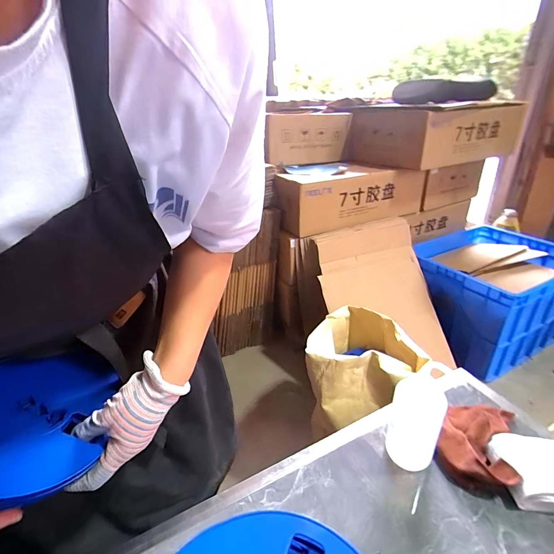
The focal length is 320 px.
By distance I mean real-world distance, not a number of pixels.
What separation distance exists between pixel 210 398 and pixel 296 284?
0.727 m

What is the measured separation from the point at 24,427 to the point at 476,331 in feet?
4.144

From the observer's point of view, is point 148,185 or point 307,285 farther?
point 307,285

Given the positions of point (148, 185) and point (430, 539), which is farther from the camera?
point (430, 539)

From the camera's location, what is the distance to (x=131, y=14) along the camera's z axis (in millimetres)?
166

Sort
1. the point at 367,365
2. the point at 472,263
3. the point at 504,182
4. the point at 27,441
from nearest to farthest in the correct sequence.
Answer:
the point at 27,441
the point at 367,365
the point at 472,263
the point at 504,182

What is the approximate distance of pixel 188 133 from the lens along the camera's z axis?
0.672 feet

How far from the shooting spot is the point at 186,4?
169 millimetres

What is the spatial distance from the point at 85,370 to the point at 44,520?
207mm

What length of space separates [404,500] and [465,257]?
128.5cm

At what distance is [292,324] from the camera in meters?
1.345

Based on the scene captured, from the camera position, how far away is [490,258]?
4.422ft

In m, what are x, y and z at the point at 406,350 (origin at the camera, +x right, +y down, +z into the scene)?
(0.327, 0.185, 0.804)

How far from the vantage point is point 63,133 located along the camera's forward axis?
0.170m

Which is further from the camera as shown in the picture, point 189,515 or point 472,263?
point 472,263

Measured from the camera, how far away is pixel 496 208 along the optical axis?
209.6cm

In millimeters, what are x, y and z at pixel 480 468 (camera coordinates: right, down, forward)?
(291, 273, 454)

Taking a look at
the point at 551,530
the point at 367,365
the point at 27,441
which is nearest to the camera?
the point at 27,441

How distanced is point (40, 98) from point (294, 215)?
0.997 metres

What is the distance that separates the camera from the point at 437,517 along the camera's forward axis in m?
0.438

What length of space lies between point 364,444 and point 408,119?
3.734 feet

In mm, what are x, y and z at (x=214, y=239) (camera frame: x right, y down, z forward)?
(-73, -44, 371)

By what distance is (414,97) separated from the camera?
123.6cm
